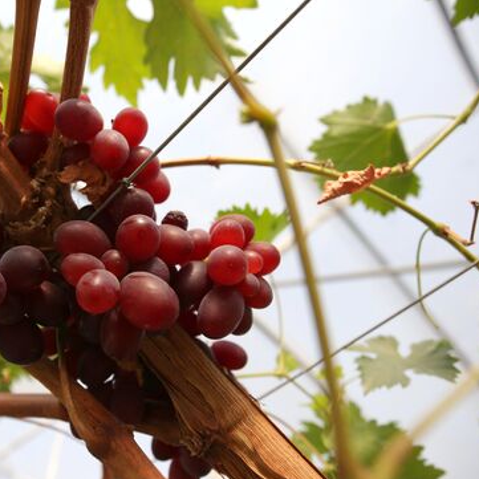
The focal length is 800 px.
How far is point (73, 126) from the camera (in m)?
0.31
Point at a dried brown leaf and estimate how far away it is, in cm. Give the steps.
Position in the image: (352, 182)
Opposite edges: (317, 201), (390, 167)
Apparent size = √((390 - 317)² + (201 - 167)²) = 81 px
Real size ≈ 3.3 cm
Depth = focal length × real size / apparent size = 800 × 3.3 / 81 = 32.6 cm
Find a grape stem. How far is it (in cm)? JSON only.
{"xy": [386, 197], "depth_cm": 36.6}
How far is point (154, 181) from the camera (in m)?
0.34
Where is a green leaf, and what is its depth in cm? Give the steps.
Position in the image: (366, 147)
Opposite edges: (340, 110), (401, 198)
Apparent size = √((401 - 340)² + (198 - 110)²) = 107 px
Real size ≈ 7.0 cm
Depth = focal length × real size / apparent size = 800 × 7.0 / 107 = 52.3 cm
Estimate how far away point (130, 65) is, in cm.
51.4
